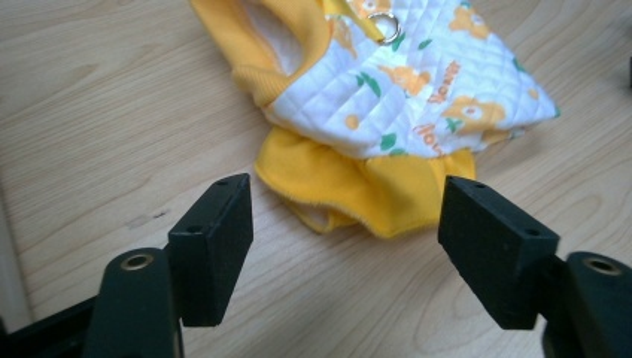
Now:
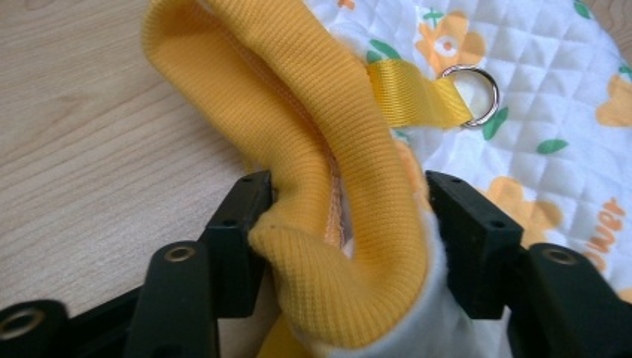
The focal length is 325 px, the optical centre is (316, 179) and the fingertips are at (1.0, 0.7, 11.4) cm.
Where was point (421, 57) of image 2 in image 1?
[354, 9]
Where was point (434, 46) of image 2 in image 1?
[362, 6]
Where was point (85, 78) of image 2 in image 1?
[156, 36]
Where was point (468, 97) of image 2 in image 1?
[384, 30]
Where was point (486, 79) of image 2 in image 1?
[394, 21]
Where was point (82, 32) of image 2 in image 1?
[152, 14]
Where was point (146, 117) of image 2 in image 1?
[191, 53]
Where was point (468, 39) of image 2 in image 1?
[381, 1]
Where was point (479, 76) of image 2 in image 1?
[390, 20]
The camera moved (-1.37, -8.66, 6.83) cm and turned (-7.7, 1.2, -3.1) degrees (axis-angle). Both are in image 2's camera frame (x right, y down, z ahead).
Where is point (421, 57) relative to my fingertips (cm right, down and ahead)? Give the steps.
In image 1: (354, 9)
Lens distortion: small
Without the rotation = (354, 9) rotated by (7.7, -1.2, 3.1) degrees = (361, -48)
Parallax in y = -48 - 57 = -105 px
Pixels from centre = -48 - 179 = -227 px
Depth = (focal length * move down - pixels from centre * move ahead) / parallax = (325 * (-8.66) - (-227) * 6.83) / (-105) = (-2814.5 - (-1550.41)) / (-105) = -1264.09 / (-105) = 12.0 cm
Right of the camera = (x - centre x) * depth / focal length = (421 - 316) * 12.0 / 325 = 3.9 cm
Down from the camera = (y - centre y) * depth / focal length = (57 - 179) * 12.0 / 325 = -4.5 cm
Offset = (right, down, depth) - fingertips = (3.9, -4.5, 12.0) - (1.0, 0.7, 11.4) = (2.9, -5.2, 0.6) cm
Would closing now pinch that exact spot? no
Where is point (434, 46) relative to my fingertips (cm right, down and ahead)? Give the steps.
In image 1: (362, 6)
Lens distortion: small
Without the rotation = (362, 6) rotated by (7.7, -1.2, 3.1) degrees = (370, -51)
Parallax in y = -51 - 46 = -97 px
Pixels from centre = -51 - 179 = -230 px
Depth = (focal length * move down - pixels from centre * move ahead) / parallax = (325 * (-8.66) - (-230) * 6.83) / (-97) = (-2814.5 - (-1570.9)) / (-97) = -1243.6 / (-97) = 12.8 cm
Right of the camera = (x - centre x) * depth / focal length = (434 - 316) * 12.8 / 325 = 4.6 cm
Down from the camera = (y - centre y) * depth / focal length = (46 - 179) * 12.8 / 325 = -5.2 cm
Offset = (right, down, depth) - fingertips = (4.6, -5.2, 12.8) - (1.0, 0.7, 11.4) = (3.6, -5.9, 1.4) cm
Would closing now pinch that exact spot? no
